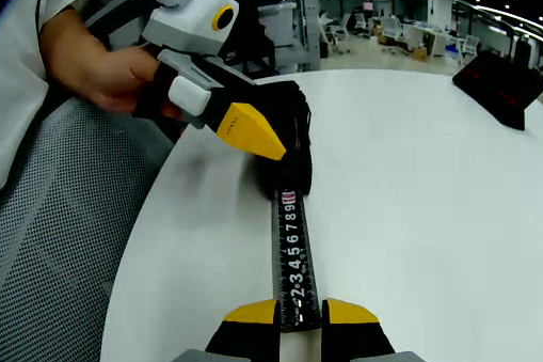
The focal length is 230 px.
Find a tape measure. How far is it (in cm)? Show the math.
Position in the image: (292, 263)
Edge pixels: (274, 263), (311, 257)
Span in the image = √((311 − 274)² + (263 − 257)²) = 37 px
Real span ≈ 2.5 cm
Depth = focal length × real span ÷ span in the image = 230 × 2.5 ÷ 37 = 15.5 cm
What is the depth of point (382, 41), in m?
3.837
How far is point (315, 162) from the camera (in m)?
0.236
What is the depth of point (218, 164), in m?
0.251
